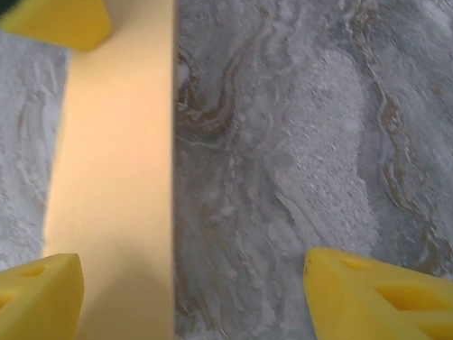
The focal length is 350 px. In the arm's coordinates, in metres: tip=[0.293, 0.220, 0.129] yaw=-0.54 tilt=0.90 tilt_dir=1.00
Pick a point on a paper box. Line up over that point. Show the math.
Paper box: at (120, 171)
Going straight down, the gripper lands at: (183, 290)
Gap right in the image ~ -0.024 m
Gap up in the image ~ 0.034 m
Image right, in the arm's axes = (cos(yaw), sin(yaw)) = (cos(-0.54), sin(-0.54)) = (0.858, -0.514)
Image up, in the arm's axes = (-sin(yaw), cos(yaw)) = (0.514, 0.858)
Move = gap right * image right + gap up * image up = -0.024 * (0.858, -0.514) + 0.034 * (0.514, 0.858) = (-0.003, 0.042) m
Target = tip + move = (0.293, 0.220) + (-0.003, 0.042) = (0.290, 0.262) m
Length of the move = sqrt((-0.003)**2 + 0.042**2) = 0.042 m
Already lined up (within 0.02 m)? 0.042 >= 0.02, so no
